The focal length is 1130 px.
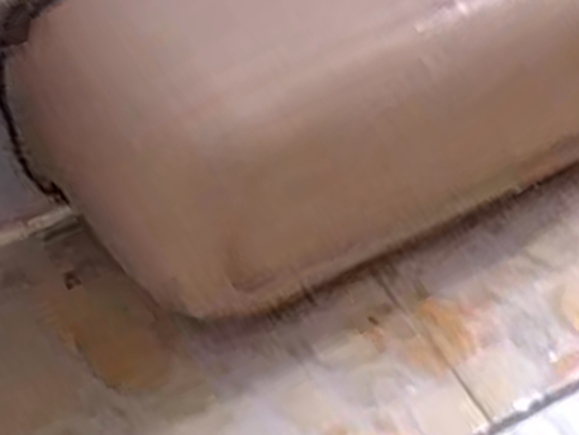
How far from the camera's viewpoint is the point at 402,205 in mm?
685

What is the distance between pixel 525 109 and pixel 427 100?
82 mm

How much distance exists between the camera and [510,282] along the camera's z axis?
0.72 meters

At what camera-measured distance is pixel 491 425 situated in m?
0.65

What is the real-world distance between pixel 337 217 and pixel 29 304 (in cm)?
21.2

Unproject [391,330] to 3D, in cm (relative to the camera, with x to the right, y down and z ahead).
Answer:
(6.4, 7.1, 71.0)

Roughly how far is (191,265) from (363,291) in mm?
138

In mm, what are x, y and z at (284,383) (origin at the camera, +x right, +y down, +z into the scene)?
(-2, 99, 690)

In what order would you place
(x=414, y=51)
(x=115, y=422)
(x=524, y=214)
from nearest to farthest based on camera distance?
1. (x=414, y=51)
2. (x=115, y=422)
3. (x=524, y=214)

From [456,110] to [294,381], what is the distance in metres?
0.19

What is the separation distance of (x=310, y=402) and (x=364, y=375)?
0.04 metres

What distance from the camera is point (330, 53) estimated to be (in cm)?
60.0

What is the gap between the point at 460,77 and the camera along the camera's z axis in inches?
25.21

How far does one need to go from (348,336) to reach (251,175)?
15.0 centimetres

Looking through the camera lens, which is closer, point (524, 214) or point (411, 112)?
point (411, 112)

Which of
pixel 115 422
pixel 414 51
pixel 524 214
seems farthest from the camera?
pixel 524 214

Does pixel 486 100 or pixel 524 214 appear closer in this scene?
pixel 486 100

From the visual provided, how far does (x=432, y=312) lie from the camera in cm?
71.4

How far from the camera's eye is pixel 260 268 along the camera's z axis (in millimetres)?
655

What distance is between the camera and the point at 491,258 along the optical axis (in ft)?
2.44

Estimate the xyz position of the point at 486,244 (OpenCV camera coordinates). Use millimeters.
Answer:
(131, 18, 745)

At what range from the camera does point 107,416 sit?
683 millimetres

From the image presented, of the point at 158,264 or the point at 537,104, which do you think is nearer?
the point at 158,264
